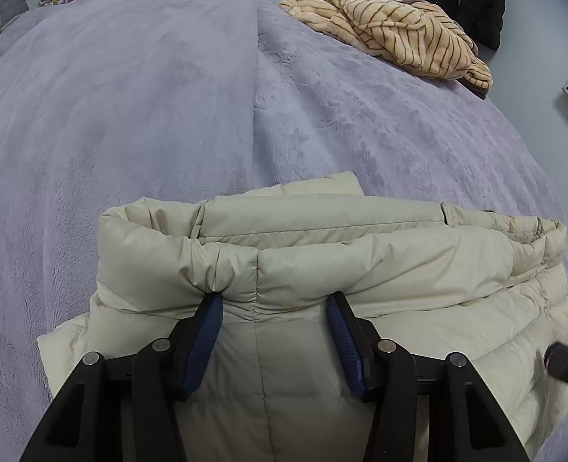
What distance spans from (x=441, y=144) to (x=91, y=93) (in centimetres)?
34.1

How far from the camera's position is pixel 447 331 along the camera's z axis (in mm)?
117

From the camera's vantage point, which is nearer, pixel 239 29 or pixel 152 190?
pixel 152 190

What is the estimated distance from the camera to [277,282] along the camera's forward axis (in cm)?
10.4

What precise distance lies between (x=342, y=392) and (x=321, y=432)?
0.020 m

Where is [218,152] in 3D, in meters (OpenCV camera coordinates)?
(-0.041, -0.050, 0.150)

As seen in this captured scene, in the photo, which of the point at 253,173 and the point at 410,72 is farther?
the point at 410,72

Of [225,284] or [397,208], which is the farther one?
[397,208]

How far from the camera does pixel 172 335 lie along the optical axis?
0.081 metres

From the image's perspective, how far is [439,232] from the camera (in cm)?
13.2

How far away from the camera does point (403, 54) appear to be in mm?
290

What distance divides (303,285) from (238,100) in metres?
0.146

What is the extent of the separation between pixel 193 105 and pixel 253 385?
0.178 m

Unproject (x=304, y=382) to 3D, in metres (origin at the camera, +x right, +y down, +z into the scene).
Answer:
(0.009, 0.064, 0.091)

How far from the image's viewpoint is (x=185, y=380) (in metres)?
0.062

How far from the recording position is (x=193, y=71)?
0.167 metres

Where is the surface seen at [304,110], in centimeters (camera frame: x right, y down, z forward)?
(1.8, -10.1, 19.2)

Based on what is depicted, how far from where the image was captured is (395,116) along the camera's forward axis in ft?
0.723

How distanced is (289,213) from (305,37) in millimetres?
302

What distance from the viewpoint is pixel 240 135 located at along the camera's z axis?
160mm

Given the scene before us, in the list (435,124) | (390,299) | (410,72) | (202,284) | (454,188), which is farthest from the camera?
(410,72)

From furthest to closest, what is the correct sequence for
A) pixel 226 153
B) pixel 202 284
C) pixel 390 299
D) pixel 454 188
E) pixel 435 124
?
pixel 435 124 → pixel 454 188 → pixel 226 153 → pixel 390 299 → pixel 202 284

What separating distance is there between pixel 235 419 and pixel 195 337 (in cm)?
4.3
